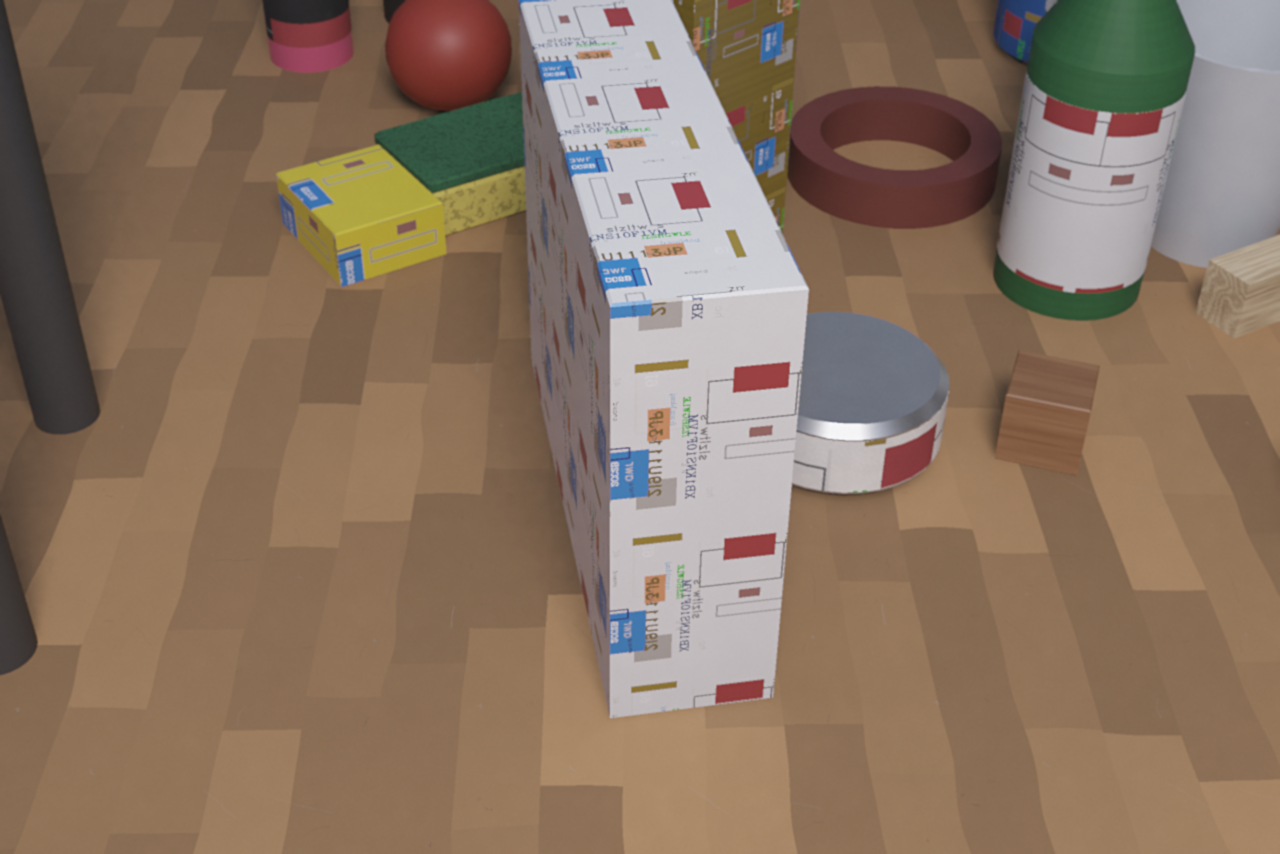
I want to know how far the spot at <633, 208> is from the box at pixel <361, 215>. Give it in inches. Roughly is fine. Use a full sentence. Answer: The vector from the spot at <633, 208> to the box at pixel <361, 215> has a length of 12 in.
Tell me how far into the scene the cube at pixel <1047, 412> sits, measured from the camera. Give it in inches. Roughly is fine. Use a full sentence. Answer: From where the picture was taken, the cube at pixel <1047, 412> is about 25 in away.
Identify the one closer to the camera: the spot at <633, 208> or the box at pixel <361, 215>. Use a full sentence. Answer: Comparing the spot at <633, 208> and the box at pixel <361, 215>, the smaller distance from the camera belongs to the spot at <633, 208>.
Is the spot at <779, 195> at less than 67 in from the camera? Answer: yep
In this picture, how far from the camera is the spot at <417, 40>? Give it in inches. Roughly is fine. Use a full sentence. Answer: The camera's distance to the spot at <417, 40> comes out to 34 in.
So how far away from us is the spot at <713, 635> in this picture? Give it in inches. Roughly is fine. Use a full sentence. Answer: The distance from the camera to the spot at <713, 635> is 21 in.
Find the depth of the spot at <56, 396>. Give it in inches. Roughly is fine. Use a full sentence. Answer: In camera coordinates, the spot at <56, 396> has a depth of 26 in.
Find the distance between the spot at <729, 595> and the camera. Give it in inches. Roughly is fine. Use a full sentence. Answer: The spot at <729, 595> appears at a camera distance of 21 in.
